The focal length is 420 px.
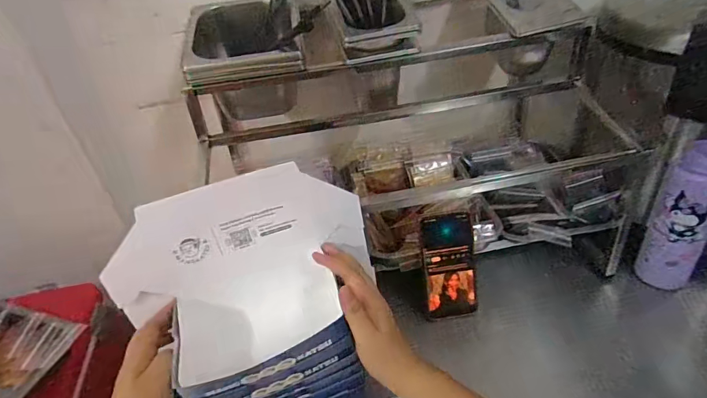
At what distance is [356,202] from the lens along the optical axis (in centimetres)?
50.0

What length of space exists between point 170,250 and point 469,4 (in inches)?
23.74

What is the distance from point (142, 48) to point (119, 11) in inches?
2.37

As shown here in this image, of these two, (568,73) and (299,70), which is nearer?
(299,70)

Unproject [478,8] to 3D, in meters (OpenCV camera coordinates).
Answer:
(0.211, -0.320, 0.701)

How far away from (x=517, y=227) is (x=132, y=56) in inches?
26.26

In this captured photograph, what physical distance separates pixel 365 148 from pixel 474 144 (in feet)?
0.712

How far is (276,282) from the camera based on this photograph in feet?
1.726

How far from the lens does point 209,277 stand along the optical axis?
1.617 feet

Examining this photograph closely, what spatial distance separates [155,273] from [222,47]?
0.380 m

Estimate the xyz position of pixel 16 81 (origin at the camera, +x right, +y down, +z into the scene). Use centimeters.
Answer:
(-49.2, -17.1, 60.7)

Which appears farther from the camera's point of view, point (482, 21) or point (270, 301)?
point (482, 21)

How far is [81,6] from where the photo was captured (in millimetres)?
618

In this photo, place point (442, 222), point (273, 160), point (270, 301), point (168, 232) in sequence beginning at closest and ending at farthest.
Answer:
point (168, 232)
point (270, 301)
point (442, 222)
point (273, 160)

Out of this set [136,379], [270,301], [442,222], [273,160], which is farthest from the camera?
[273,160]

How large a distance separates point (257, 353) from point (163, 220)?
200 millimetres

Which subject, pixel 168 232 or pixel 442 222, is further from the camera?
pixel 442 222

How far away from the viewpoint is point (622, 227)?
0.608m

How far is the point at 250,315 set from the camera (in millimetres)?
514

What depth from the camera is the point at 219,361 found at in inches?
19.36

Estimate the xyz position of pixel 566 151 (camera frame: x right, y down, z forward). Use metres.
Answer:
(0.405, -0.090, 0.788)

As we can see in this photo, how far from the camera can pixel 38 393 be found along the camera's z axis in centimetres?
59.1

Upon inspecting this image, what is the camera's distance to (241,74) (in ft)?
1.866
